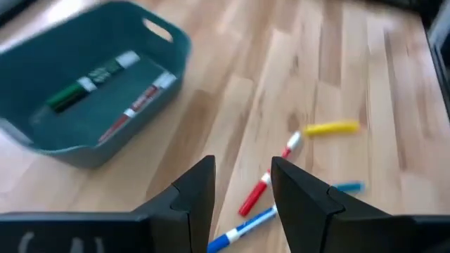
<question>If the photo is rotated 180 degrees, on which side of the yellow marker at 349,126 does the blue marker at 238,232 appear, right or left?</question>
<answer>right</answer>
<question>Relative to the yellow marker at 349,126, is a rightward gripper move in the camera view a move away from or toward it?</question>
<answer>toward</answer>
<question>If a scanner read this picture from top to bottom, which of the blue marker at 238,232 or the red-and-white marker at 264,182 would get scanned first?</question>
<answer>the red-and-white marker</answer>
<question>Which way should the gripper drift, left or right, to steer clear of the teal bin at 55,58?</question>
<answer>right</answer>
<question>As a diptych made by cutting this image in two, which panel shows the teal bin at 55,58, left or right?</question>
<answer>left</answer>
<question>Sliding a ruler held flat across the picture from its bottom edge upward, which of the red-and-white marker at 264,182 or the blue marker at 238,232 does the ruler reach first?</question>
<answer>the blue marker</answer>
